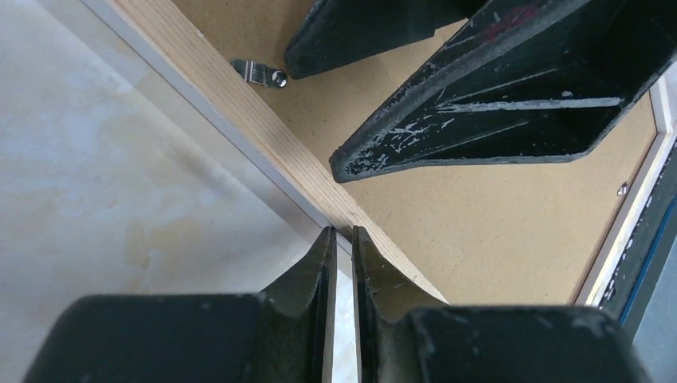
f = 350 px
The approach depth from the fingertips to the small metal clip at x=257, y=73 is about 39 millimeters.
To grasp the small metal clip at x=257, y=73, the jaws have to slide left.
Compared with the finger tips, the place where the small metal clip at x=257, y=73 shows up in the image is higher.
